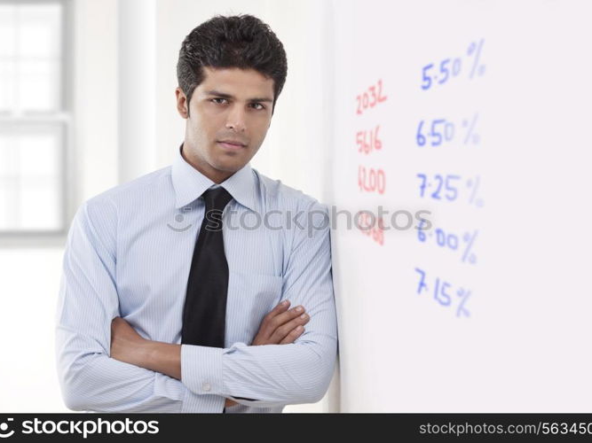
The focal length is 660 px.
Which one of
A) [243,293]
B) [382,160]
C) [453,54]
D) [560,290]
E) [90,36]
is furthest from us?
[90,36]

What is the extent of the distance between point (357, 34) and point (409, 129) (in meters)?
0.34

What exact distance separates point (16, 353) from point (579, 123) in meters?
3.07

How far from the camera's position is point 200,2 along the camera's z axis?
8.52 feet

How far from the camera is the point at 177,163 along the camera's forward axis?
1446 millimetres

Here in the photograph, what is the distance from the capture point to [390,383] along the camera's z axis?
108 centimetres

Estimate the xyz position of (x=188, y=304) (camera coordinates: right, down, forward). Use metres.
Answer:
(-0.22, 0.17, 1.34)

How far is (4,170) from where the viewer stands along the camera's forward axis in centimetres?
330

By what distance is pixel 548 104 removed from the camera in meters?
0.61

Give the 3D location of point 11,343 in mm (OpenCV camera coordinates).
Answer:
(-1339, 575, 3124)

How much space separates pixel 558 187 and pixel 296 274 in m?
0.83

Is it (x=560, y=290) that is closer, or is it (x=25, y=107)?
(x=560, y=290)

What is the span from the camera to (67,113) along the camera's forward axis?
10.8 ft

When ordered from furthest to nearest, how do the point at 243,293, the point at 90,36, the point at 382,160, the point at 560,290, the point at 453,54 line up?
the point at 90,36
the point at 243,293
the point at 382,160
the point at 453,54
the point at 560,290

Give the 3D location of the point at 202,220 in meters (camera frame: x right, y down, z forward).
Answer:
(-0.20, 0.00, 1.40)

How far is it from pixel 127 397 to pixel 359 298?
48 cm

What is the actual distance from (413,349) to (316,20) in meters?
0.94

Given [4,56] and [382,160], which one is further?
[4,56]

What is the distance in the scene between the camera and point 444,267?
0.85 metres

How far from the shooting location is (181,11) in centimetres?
260

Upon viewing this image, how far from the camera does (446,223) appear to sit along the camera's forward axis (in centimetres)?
84

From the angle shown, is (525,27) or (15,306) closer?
(525,27)

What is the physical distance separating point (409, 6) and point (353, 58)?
1.02 ft
